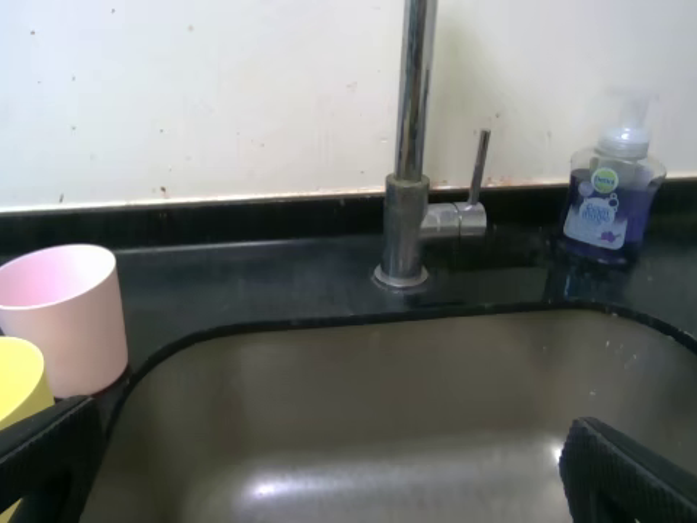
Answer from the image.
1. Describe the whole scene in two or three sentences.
A metal sink is set into a glossy black counter, with a metal faucet behind it and a pale, spotted wall at the back. A pink cup and part of a yellow one are on the left, and a pump bottle of purple liquid stands on the right. Dark gripper fingers show at the lower left and lower right edges.
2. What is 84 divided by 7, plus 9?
It is 21.
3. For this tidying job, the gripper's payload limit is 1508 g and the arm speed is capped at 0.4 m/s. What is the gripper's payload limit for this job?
The gripper's payload limit is 1508 g.
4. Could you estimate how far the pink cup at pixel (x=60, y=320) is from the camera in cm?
The pink cup at pixel (x=60, y=320) sits about 27.2 cm away.
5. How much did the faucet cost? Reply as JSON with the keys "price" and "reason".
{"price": null, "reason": "The photo does not show what the faucet cost, so I can't tell."}
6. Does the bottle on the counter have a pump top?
Yes, the bottle has a pump top.
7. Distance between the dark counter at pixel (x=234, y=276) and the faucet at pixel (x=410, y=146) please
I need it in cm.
Straight line: 20.3 cm.
